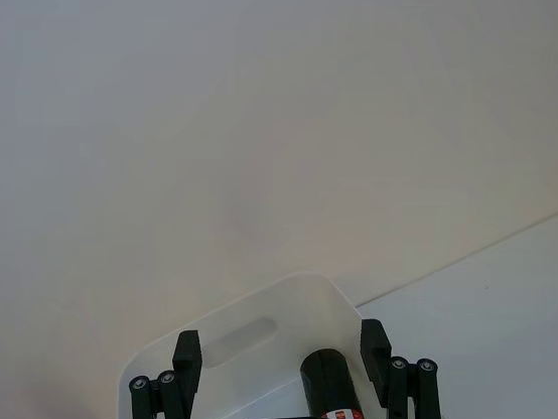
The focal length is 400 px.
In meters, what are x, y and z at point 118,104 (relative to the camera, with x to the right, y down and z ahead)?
(-0.119, -0.078, 0.290)

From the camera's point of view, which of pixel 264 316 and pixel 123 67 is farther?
pixel 264 316

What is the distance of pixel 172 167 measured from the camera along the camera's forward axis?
0.324 m

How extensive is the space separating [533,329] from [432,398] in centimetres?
32.4

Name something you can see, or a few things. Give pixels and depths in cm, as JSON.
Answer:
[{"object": "white box", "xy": [254, 333], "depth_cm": 37.7}]

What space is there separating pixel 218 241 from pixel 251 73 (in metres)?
0.153

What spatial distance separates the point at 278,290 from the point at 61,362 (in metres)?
0.224

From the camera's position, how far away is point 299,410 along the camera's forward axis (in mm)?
374

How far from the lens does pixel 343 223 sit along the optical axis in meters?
0.402

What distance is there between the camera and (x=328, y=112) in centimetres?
34.1

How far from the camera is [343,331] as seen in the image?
36.8cm

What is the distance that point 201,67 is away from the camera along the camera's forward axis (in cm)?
29.5

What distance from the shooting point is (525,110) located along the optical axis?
402 mm

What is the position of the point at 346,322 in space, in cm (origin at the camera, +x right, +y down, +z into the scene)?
(5.9, 9.8, 34.5)

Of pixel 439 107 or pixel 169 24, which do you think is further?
pixel 439 107

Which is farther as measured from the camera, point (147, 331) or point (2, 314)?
point (147, 331)

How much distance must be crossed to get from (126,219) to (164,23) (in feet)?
0.519

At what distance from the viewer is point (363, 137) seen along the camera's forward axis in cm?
36.3
